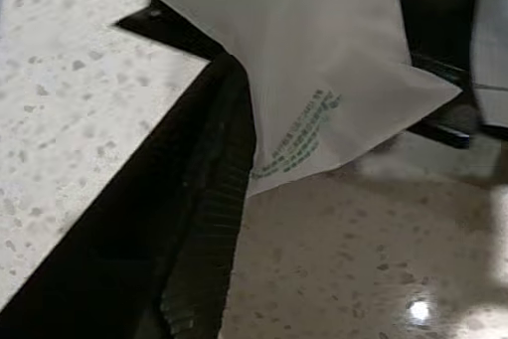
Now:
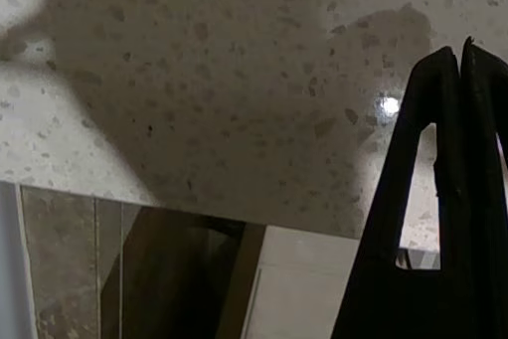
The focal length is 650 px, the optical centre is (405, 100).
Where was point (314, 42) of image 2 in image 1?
[363, 274]
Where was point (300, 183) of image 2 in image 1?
out of view
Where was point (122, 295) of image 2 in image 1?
out of view
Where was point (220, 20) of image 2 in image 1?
[292, 248]
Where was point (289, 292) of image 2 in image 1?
out of view
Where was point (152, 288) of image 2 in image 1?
out of view
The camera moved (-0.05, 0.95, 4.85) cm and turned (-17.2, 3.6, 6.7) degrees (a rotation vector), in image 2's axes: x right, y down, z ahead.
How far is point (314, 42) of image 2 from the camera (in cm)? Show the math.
Match in image 1: (363, 274)
Lens distortion: small
Without the rotation = (363, 274) rotated by (17.2, -3.6, -6.7) degrees = (333, 82)
Shift in y = 82 - 42 = 40 px
Pixels from centre = 82 - 100 = -18 px
Depth = (focal length * move down - pixels from centre * move ahead) / shift = (650 * 0.95 - (-18) * 4.85) / 40 = (617.5 - (-87.3)) / 40 = 704.8 / 40 = 17.6 cm
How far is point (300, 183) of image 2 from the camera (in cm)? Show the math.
Match in image 1: out of view, so can't triangulate
Depth by eye: about 19.8 cm
